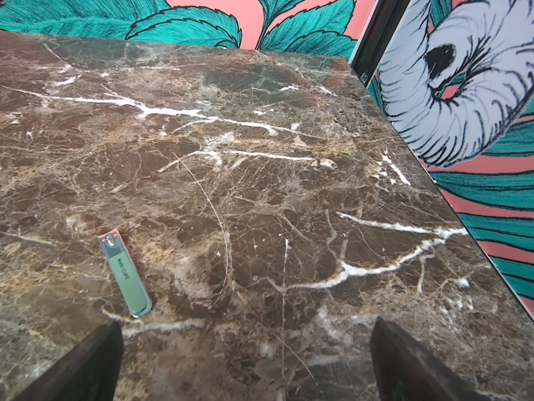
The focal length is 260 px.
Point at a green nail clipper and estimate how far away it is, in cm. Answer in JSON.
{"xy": [125, 276], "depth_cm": 16.6}
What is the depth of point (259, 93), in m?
0.317
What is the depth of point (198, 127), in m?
0.264
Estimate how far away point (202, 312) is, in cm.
16.1
